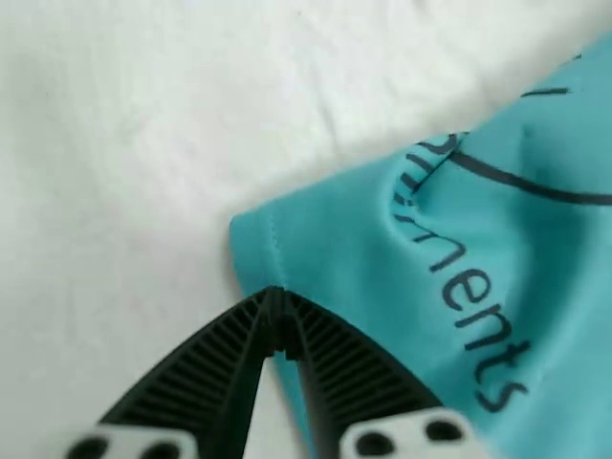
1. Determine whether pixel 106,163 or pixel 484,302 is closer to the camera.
Pixel 484,302.
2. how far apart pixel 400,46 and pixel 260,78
4.4 centimetres.
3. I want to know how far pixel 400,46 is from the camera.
13.1 centimetres.
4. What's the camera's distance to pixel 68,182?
15.1 centimetres.
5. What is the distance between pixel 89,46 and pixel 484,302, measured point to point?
14.9 centimetres.
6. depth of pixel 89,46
14.5 centimetres.
